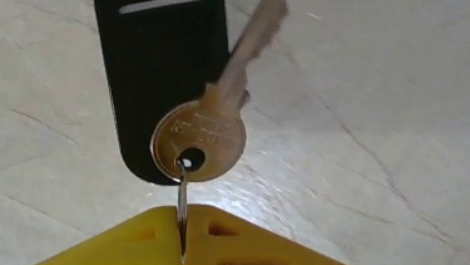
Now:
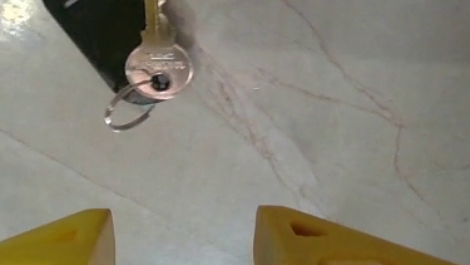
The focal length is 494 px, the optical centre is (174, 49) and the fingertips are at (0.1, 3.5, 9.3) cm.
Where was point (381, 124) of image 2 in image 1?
[438, 246]
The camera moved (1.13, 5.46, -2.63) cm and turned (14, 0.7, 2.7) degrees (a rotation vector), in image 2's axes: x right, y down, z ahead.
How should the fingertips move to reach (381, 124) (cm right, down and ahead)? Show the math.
Same point in image 1: (438, 246)
Lens distortion: small
Without the rotation = (438, 246) rotated by (-14, -0.7, -2.7) degrees = (480, 387)
Shift in y = 387 - 124 = 263 px
Pixels from centre = 387 - 49 = 338 px
Depth = (focal length · move down - pixels from centre · move ahead) / shift = (494 · 5.46 - 338 · (-2.63)) / 263 = (2697.24 - (-888.94)) / 263 = 3586.18 / 263 = 13.6 cm
Right of the camera = (x - centre x) · depth / focal length = (381 - 174) · 13.6 / 494 = 5.7 cm
Down from the camera = (y - centre y) · depth / focal length = (124 - 49) · 13.6 / 494 = 2.1 cm
From the fingertips = (right, down, depth) - fingertips = (5.7, 2.1, 13.6) - (0.1, 3.5, 9.3) = (5.6, -1.4, 4.3) cm
Between the fingers? no
